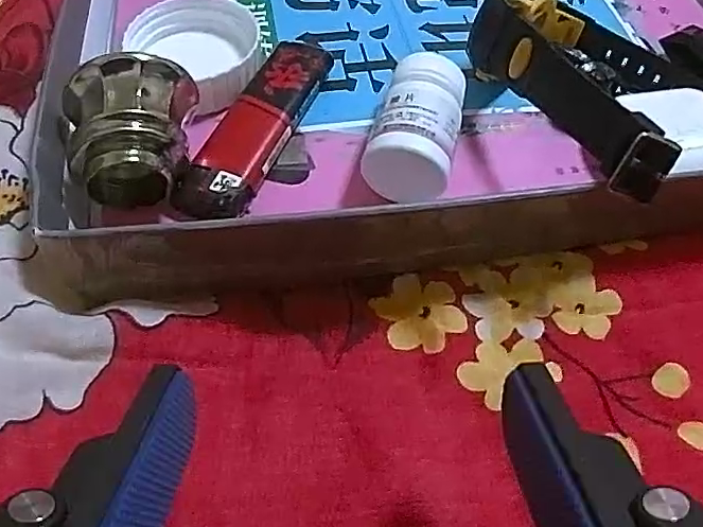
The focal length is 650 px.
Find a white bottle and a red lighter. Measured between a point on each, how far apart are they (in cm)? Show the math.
White bottle: pixel (415, 130), depth ≈ 19.0 cm
Red lighter: pixel (256, 130), depth ≈ 20.6 cm
Difference across the image ≈ 4.9 cm
Depth difference = 20.6 - 19.0 = 1.6 cm
Straight-line distance = sqrt(difference across the image^2 + depth difference^2) = sqrt(4.9^2 + 1.6^2) = 5.2 cm
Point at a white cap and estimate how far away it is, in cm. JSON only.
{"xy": [197, 40], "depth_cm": 22.8}
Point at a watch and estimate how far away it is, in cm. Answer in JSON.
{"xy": [574, 72], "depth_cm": 18.4}
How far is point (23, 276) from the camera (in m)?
0.17
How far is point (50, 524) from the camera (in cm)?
7.0
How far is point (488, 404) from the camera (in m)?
0.17
